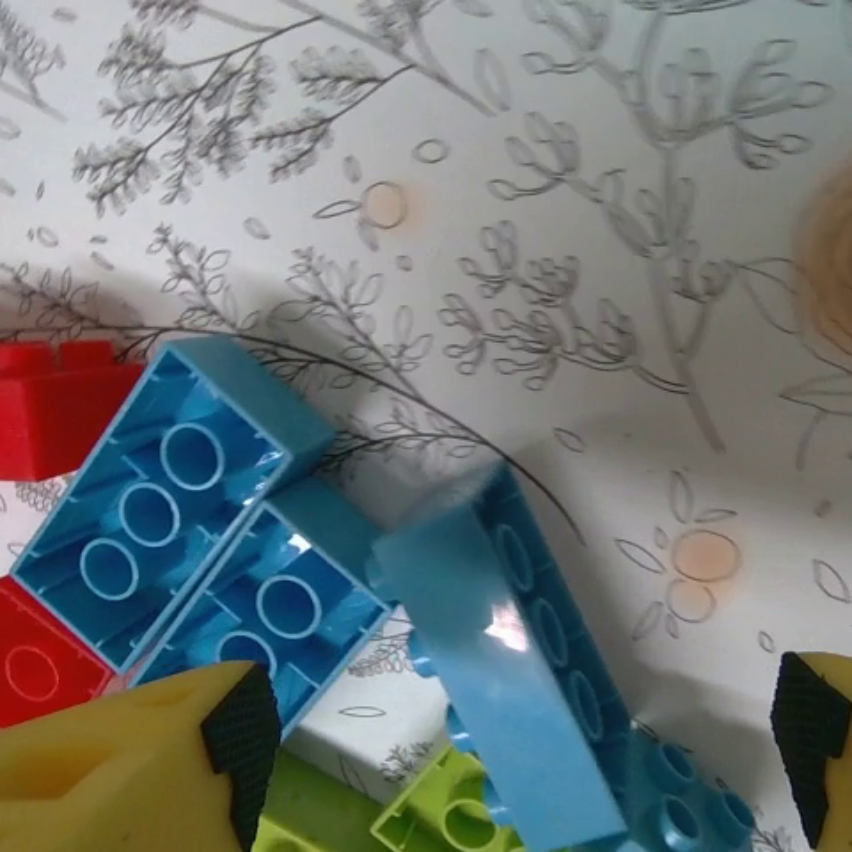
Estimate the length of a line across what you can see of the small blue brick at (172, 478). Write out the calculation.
Actual size ≈ 6.6 cm
Opposite edges: (51, 611), (268, 374)
Size in the image = sqrt((268 - 51)^2 + (611 - 374)^2) = 321 px
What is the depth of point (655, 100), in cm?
12.4
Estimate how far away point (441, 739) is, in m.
0.156
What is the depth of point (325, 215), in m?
0.138
